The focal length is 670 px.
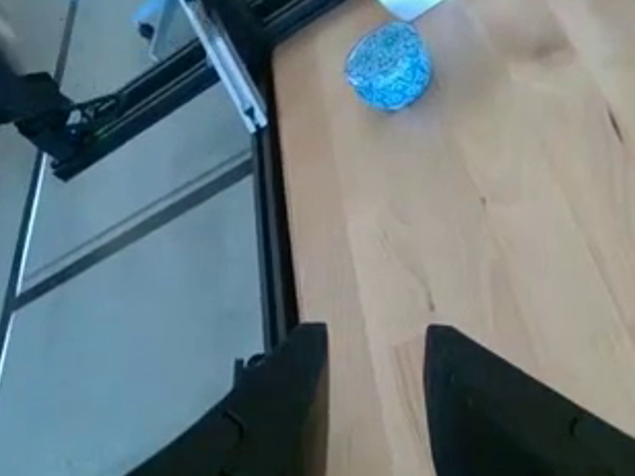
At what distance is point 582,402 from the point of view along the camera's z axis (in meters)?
0.327

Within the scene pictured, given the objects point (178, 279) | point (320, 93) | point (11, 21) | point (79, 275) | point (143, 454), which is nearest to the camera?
point (320, 93)

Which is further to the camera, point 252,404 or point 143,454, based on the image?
point 143,454

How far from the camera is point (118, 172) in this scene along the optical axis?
2.508 meters

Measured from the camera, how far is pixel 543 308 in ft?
1.194

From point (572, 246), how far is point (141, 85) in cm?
52.5

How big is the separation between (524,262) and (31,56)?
12.518 feet

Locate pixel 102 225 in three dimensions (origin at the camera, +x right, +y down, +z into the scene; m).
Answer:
(-0.761, -0.044, 2.374)

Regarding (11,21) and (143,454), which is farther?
(11,21)

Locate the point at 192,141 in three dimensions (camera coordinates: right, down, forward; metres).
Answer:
(-0.431, -0.337, 2.330)

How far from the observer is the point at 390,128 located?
0.508 metres

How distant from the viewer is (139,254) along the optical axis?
84.47 inches

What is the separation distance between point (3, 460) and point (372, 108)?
1.895m

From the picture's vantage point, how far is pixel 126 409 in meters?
1.794

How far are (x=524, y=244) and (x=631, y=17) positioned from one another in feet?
0.567

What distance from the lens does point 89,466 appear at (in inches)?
69.10

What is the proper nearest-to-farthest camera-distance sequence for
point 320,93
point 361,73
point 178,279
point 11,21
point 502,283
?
point 502,283 → point 361,73 → point 320,93 → point 178,279 → point 11,21

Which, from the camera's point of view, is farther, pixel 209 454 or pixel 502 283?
pixel 502 283

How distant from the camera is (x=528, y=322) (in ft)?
1.196

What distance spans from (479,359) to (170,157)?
2352 millimetres

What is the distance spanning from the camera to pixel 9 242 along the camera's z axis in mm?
2714

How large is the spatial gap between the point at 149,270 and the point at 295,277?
166.0 cm

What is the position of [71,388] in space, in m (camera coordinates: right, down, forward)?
(-0.724, 0.443, 1.972)
